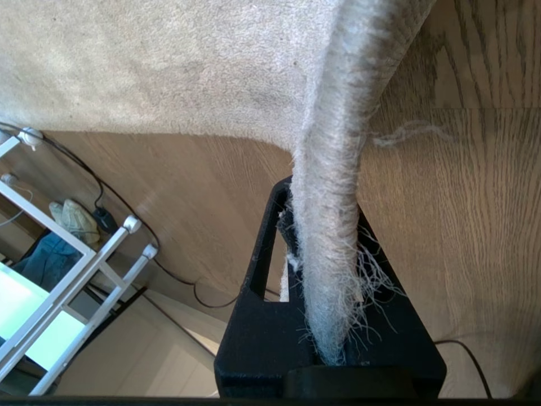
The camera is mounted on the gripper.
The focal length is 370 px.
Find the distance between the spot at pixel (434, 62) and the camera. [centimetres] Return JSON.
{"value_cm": 32.4}
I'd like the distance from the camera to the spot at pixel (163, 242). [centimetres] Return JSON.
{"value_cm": 116.8}
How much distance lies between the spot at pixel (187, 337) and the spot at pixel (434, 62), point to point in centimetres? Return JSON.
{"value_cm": 242.5}
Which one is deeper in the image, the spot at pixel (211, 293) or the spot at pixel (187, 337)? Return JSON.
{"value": "spot at pixel (187, 337)"}
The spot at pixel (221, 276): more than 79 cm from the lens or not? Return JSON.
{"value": true}
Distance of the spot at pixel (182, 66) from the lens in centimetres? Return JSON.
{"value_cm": 48.3}
